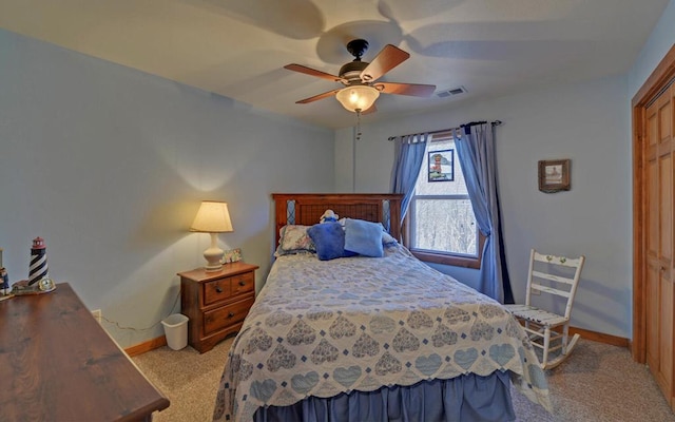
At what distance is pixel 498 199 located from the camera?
3.29 meters

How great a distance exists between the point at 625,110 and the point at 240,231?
3.97 metres

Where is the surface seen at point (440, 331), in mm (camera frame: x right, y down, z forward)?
(563, 661, 1615)

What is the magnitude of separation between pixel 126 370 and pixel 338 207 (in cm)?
320

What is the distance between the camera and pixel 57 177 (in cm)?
222

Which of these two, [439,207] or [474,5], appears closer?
[474,5]

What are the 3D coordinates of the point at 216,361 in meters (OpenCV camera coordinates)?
(-1.01, 1.26, 2.47)

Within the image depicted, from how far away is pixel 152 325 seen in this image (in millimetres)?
2717

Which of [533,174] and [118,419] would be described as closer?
[118,419]

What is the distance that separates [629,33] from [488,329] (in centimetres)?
226

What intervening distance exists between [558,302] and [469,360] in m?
2.00

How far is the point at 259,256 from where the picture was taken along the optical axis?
3625mm

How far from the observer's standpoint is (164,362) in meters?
2.47

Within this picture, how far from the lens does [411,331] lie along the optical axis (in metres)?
1.60

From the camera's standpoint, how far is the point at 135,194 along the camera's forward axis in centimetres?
261

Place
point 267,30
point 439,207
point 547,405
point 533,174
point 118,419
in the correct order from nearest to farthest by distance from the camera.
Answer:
point 118,419 < point 547,405 < point 267,30 < point 533,174 < point 439,207

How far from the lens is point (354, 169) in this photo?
177 inches

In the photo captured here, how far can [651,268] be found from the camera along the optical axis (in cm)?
231

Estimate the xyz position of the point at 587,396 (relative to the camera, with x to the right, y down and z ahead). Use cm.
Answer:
(170, 126, 200)

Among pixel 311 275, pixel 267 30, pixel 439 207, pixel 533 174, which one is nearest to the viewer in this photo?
pixel 267 30

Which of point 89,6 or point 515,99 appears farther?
point 515,99

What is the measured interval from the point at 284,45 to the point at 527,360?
8.52ft

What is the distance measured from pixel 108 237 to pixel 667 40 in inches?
165
